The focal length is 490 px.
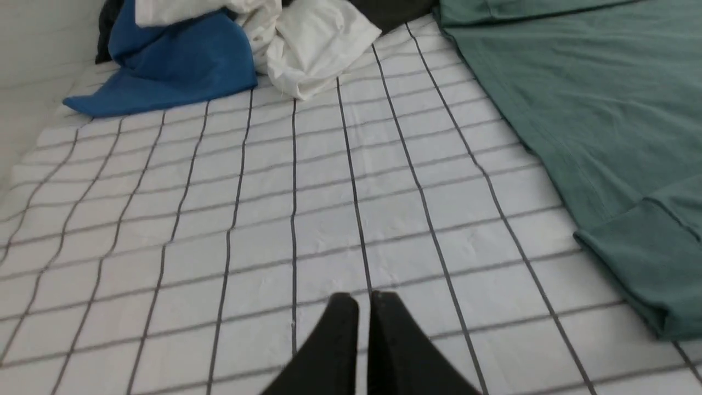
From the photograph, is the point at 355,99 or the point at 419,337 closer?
the point at 419,337

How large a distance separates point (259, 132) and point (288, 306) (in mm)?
223

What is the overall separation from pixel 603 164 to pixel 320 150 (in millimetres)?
221

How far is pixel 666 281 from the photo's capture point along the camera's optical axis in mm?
268

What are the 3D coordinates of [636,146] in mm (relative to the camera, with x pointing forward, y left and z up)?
(357, -203, 41)

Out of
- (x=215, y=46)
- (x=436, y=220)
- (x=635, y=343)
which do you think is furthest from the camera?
(x=215, y=46)

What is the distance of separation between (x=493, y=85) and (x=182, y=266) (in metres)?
0.31

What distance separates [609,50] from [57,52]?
28.93 inches

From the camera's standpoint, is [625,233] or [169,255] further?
[169,255]

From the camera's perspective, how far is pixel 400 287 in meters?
0.30

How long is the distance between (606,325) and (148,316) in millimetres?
268

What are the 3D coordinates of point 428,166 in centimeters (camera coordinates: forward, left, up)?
(38.5, -5.8, 2.9)

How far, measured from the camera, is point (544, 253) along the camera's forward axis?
299 mm

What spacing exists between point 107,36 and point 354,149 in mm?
476

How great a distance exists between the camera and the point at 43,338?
0.32m

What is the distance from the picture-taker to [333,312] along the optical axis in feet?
0.33

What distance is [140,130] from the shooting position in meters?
0.52

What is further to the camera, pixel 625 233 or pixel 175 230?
pixel 175 230

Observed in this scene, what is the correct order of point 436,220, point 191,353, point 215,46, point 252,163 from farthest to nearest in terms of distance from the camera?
1. point 215,46
2. point 252,163
3. point 436,220
4. point 191,353

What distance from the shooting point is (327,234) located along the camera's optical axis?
34.7cm

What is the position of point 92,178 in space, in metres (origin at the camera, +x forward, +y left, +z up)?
(0.462, 0.242, 0.023)

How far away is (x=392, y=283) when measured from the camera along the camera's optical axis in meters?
0.30

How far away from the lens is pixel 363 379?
10.03 inches
